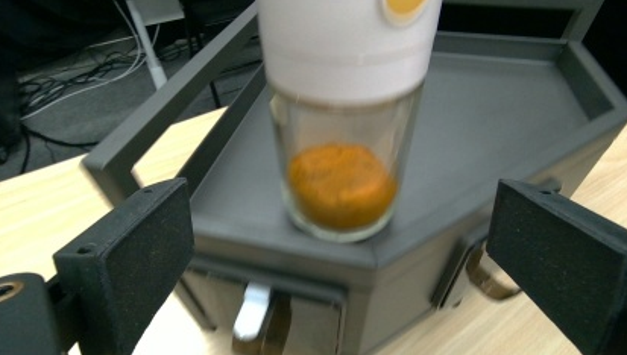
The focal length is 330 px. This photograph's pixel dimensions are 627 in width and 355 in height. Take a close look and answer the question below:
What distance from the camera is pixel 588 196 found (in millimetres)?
292

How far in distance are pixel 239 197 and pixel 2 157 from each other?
2033mm

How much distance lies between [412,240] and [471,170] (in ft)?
0.307

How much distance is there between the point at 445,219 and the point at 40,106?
2.431 metres

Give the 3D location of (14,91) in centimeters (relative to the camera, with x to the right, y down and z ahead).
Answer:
(-170.3, -48.9, 185.0)

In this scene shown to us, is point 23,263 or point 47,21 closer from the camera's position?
point 23,263

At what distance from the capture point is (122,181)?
5.26 inches

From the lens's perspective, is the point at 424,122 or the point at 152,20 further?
the point at 152,20

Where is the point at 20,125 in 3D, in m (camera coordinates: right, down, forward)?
(-1.541, -0.276, 1.708)

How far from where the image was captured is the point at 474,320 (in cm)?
24.9

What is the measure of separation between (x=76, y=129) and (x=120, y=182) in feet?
6.637

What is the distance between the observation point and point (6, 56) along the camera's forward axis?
6.500 ft

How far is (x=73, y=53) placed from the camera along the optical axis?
221.9 cm

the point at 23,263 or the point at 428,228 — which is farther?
the point at 23,263

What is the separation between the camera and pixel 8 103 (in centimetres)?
170.9

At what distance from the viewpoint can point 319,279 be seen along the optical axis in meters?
0.145

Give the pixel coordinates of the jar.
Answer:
(342, 114)

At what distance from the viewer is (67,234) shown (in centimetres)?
30.0
